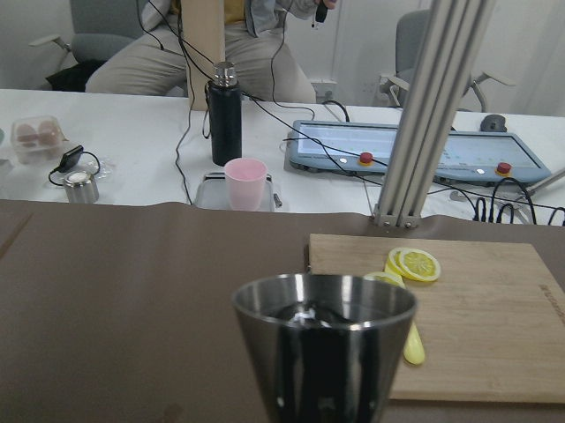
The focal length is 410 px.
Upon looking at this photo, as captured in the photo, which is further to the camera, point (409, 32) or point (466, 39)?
point (409, 32)

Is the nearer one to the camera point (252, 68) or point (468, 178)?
point (468, 178)

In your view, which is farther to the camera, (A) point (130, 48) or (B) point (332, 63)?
(B) point (332, 63)

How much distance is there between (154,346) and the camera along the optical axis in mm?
456

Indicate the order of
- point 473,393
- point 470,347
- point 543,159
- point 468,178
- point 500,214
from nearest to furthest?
point 473,393, point 470,347, point 500,214, point 468,178, point 543,159

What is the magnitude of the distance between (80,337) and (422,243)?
45.9 cm

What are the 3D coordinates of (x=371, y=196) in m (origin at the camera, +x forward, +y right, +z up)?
(0.890, 0.191, 0.039)

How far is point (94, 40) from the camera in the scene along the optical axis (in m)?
2.122

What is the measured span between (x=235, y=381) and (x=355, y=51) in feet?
7.469

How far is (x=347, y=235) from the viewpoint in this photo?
597mm

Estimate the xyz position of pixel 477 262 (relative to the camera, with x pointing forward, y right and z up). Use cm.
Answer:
(56.9, 26.9, -6.7)

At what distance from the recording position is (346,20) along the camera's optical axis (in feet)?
7.401

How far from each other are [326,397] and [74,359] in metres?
0.333

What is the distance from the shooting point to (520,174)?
0.936m

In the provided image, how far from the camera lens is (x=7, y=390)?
1.335 feet

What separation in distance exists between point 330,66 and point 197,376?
7.427ft

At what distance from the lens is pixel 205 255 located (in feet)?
1.880

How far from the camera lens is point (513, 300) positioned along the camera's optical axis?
515 millimetres

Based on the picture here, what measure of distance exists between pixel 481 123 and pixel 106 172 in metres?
1.039

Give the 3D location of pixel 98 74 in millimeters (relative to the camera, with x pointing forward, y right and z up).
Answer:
(1292, -581, 440)

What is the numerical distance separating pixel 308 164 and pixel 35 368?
25.90 inches

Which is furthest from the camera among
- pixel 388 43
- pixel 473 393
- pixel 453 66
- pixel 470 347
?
pixel 388 43

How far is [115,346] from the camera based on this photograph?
0.453 meters
